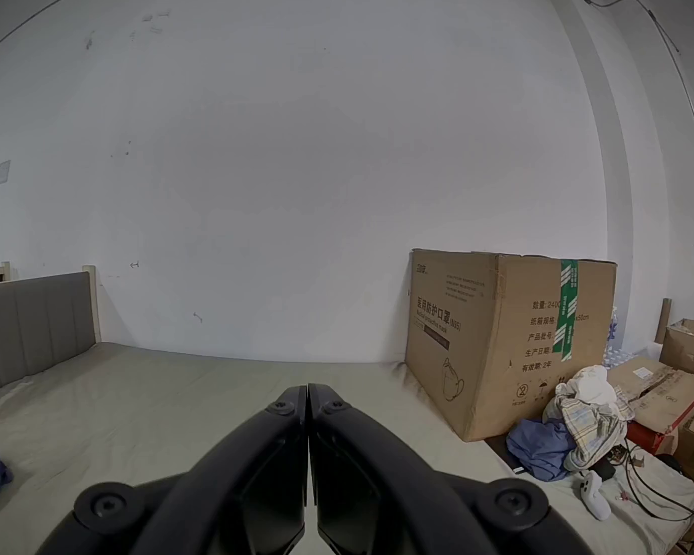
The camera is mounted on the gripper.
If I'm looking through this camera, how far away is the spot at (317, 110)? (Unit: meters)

I'd estimate 1.107 m.

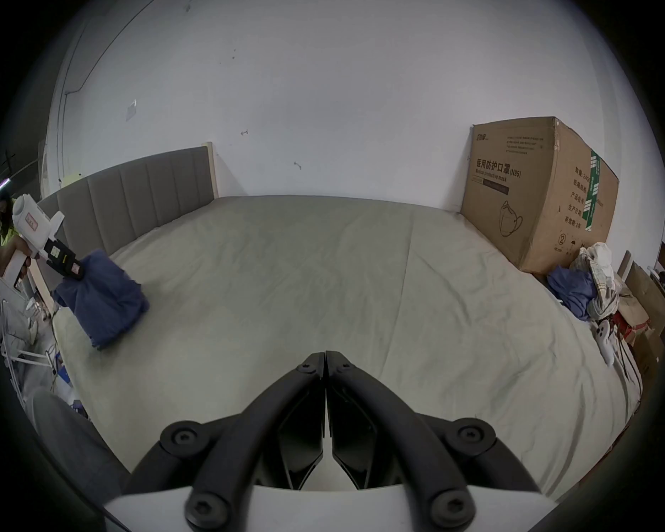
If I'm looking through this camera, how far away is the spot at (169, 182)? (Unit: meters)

I'd estimate 0.752 m.

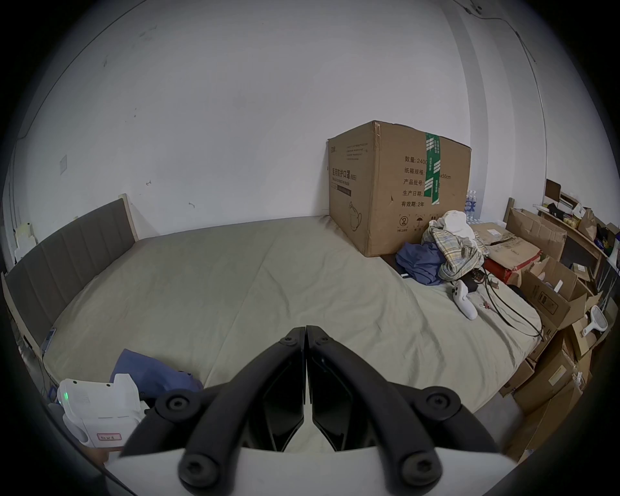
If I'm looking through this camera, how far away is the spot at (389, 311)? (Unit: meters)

I'd estimate 0.431 m.

